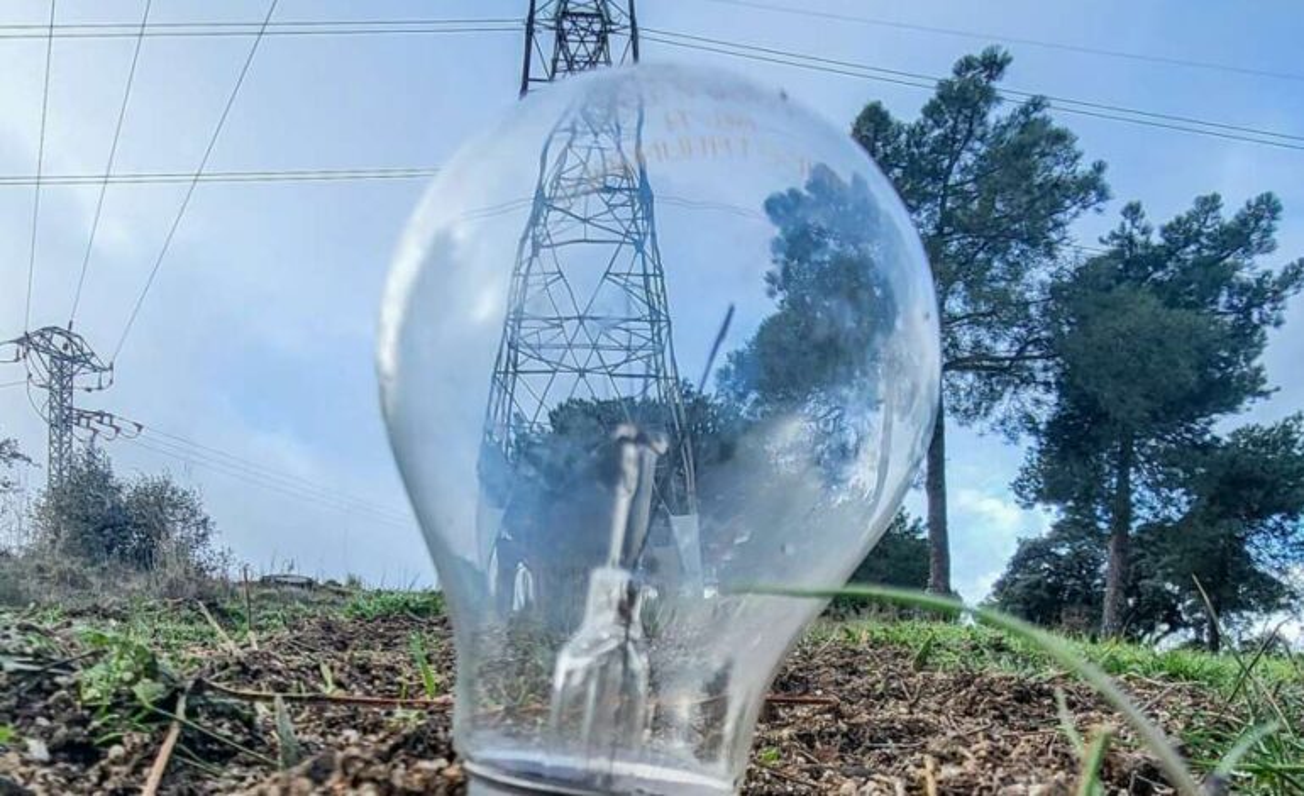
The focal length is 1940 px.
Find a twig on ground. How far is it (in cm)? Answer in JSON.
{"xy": [329, 698], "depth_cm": 38.3}
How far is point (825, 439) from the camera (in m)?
0.335
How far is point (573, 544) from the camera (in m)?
0.328
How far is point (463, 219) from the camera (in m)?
0.334
